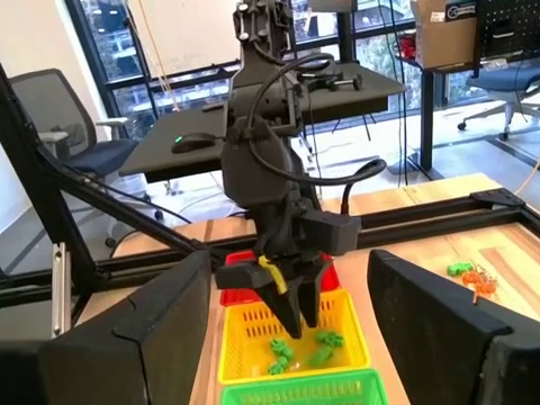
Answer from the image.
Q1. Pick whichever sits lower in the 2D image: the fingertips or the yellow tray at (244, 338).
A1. the yellow tray at (244, 338)

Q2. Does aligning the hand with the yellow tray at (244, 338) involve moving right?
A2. nope

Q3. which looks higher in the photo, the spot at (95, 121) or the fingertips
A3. the spot at (95, 121)

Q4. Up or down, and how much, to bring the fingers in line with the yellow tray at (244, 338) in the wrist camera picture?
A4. down: 26.8 cm

